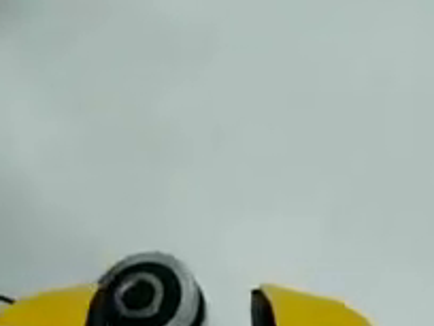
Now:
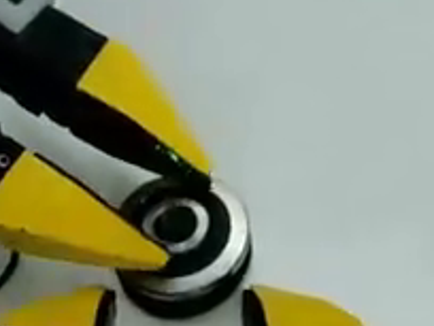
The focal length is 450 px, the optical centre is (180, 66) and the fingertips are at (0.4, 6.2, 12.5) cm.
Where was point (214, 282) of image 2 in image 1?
out of view
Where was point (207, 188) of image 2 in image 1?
[161, 260]
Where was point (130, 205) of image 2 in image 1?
[102, 283]
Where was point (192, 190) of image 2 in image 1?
[151, 267]
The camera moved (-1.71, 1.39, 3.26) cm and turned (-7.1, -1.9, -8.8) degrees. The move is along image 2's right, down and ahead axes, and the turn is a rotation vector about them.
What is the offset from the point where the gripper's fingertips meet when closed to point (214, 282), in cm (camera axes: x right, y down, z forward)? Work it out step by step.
In image 1: out of view, so can't triangulate
Depth by eye ~ 11.1 cm
Right of the camera ~ 0.9 cm
Down from the camera ~ 5.8 cm
From the fingertips = (right, down, depth) - fingertips = (0.9, 5.8, 11.1) - (0.4, 6.2, 12.5) = (0.5, -0.4, -1.4) cm
Is that point where the fingertips would close? yes
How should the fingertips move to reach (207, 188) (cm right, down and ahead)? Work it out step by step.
In image 1: (161, 260)
Lens distortion: large, but it mostly cancels out here
Without the rotation = (161, 260) rotated by (7.1, 1.9, 8.8) degrees = (152, 193)
Shift in x = 152 - 207 = -55 px
Pixels from centre = 152 - 180 = -28 px
Depth = (focal length * move right - pixels from centre * move ahead) / shift = (450 * (-1.71) - (-28) * 3.26) / (-55) = (-769.5 - (-91.28)) / (-55) = -678.22 / (-55) = 12.3 cm
Right of the camera = (x - centre x) * depth / focal length = (207 - 180) * 12.3 / 450 = 0.7 cm
Down from the camera = (y - centre y) * depth / focal length = (188 - 66) * 12.3 / 450 = 3.3 cm
From the fingertips = (right, down, depth) - fingertips = (0.7, 3.3, 12.3) - (0.4, 6.2, 12.5) = (0.3, -2.9, -0.2) cm
Is that point where the fingertips would close? no
